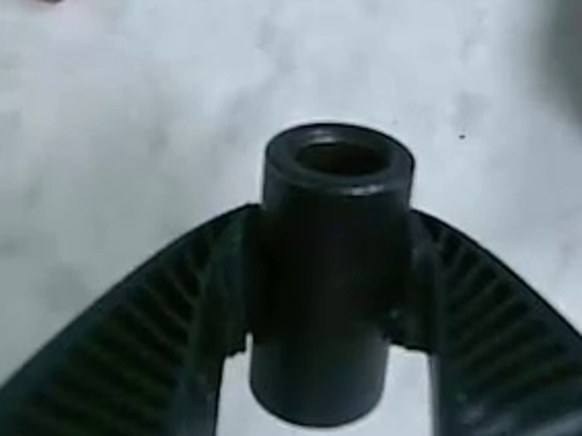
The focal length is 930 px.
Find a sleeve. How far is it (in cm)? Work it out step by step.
Position in the image: (336, 317)
Edges: (325, 123), (343, 425)
Apparent span = sqrt((343 - 325)^2 + (425 - 123)^2) = 303 px
Actual span: about 4.2 cm
Distance = focal length * actual span / apparent span = 930 * 4.2 / 303 = 12.9 cm
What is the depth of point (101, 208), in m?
0.178
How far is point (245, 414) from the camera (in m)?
0.164
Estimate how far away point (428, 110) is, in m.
0.195
